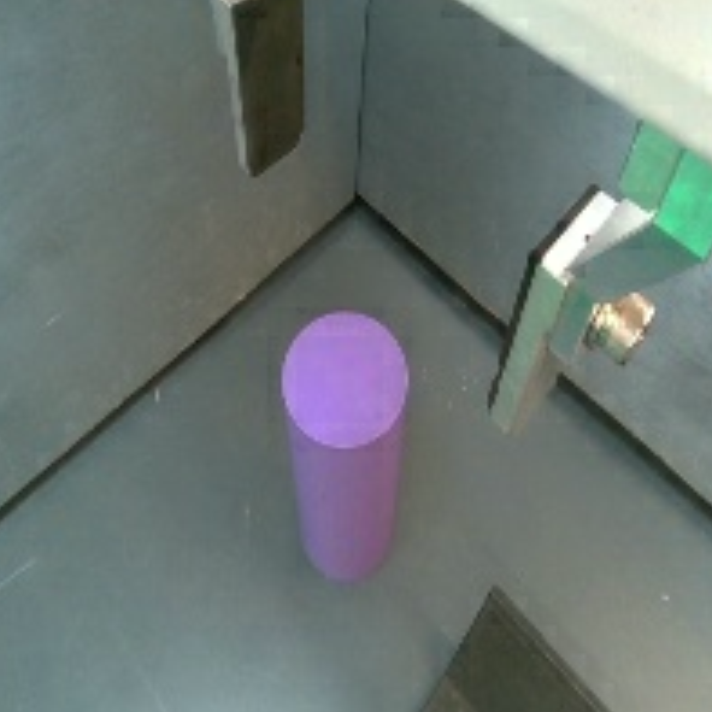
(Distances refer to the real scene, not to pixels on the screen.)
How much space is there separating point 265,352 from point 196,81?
13.1 centimetres

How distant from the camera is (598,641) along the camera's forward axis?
276 mm

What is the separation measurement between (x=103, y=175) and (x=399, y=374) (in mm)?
203

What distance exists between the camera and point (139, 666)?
26.8 cm

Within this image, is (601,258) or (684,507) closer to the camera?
(601,258)

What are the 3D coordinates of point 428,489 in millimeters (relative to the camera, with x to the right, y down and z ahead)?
(40, 56, 313)

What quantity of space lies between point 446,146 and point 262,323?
14.9 cm

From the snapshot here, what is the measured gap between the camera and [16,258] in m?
0.297

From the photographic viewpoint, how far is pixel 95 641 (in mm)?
273

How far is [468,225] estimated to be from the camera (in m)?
0.370

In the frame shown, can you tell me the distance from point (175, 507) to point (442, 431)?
0.506 feet

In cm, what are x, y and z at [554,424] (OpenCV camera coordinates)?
(11.6, 3.0, 33.4)

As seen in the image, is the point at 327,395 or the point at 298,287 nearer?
the point at 327,395

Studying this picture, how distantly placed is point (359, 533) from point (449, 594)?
0.206 feet

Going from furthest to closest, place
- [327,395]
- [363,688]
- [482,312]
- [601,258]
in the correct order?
[482,312] → [363,688] → [327,395] → [601,258]

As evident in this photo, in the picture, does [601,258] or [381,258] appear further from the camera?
[381,258]

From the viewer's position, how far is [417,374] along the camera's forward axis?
35.0cm

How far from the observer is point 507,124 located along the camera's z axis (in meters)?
0.356

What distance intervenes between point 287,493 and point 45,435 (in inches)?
5.35

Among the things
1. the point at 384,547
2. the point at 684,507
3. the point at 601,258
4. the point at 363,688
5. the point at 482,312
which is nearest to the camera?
the point at 601,258

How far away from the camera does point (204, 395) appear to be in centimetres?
34.1

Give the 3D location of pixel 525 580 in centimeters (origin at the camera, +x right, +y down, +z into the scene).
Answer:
(8.7, 8.6, 29.0)

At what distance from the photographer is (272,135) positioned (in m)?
0.157
